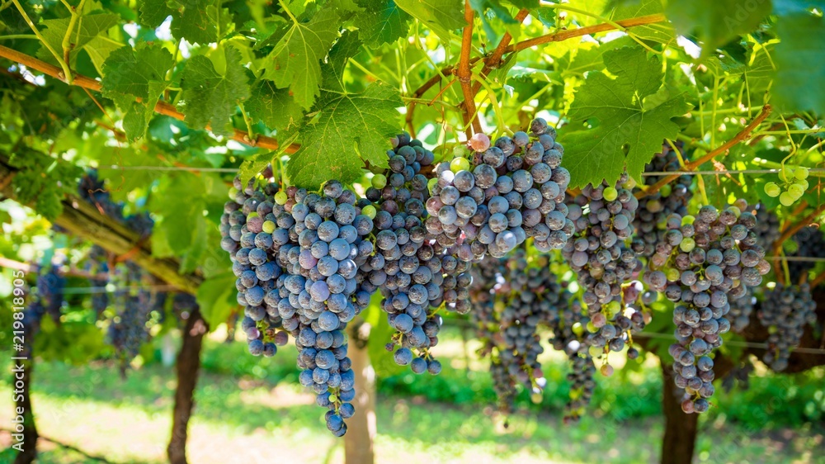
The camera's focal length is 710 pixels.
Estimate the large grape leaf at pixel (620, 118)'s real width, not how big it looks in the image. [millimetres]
143 mm

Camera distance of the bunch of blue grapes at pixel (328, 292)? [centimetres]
61.3 cm

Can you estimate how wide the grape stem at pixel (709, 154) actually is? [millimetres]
7 mm

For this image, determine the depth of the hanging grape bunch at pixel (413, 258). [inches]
25.6 in

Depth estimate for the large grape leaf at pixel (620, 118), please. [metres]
0.698 m

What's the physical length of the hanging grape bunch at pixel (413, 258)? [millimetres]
221 mm

